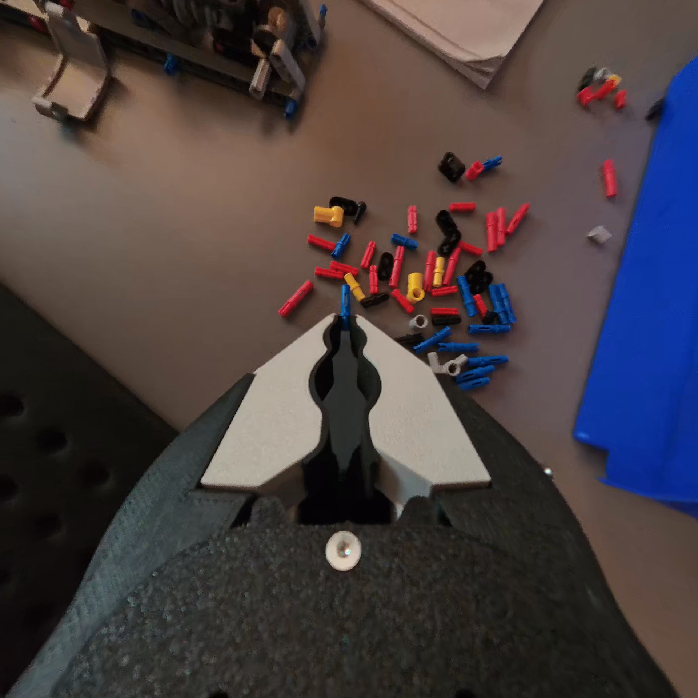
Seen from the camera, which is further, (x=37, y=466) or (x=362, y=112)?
(x=362, y=112)

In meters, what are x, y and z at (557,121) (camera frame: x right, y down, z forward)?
(0.137, -0.149, 0.192)

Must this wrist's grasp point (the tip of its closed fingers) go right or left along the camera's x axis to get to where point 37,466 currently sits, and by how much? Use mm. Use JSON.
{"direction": "left", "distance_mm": 124}

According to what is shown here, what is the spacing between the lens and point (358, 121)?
0.569 feet

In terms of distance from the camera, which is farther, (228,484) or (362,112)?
(362,112)

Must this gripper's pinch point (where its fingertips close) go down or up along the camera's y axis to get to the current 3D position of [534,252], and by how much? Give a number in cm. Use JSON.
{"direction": "up", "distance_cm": 4.5}

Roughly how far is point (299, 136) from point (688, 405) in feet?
0.741

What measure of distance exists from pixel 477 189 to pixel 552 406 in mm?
138

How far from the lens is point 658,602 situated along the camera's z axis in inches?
6.57

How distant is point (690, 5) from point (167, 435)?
1.492 feet

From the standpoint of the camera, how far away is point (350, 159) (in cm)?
17.0

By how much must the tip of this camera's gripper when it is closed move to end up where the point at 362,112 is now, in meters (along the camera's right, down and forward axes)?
(0.009, -0.126, 0.022)

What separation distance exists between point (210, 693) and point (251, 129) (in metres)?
0.213

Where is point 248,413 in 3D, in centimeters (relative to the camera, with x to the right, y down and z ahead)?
(-2.8, 1.8, 8.1)

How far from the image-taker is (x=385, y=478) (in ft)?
0.230

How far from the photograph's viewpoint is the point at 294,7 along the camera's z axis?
15.0 centimetres

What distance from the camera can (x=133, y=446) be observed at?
0.125 m

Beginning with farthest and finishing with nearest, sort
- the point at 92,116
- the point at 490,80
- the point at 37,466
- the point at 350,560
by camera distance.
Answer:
1. the point at 490,80
2. the point at 92,116
3. the point at 37,466
4. the point at 350,560

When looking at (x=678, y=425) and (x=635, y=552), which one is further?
(x=635, y=552)

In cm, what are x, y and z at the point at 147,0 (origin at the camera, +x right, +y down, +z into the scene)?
(-10.0, -17.3, 14.6)

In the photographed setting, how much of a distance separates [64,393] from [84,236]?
0.262ft

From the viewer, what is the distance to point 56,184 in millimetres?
148

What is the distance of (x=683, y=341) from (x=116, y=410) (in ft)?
0.830

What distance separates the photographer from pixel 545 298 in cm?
17.8

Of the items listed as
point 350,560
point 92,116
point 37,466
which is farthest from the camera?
point 92,116

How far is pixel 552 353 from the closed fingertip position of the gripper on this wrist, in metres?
0.126

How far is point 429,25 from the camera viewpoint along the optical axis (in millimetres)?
183
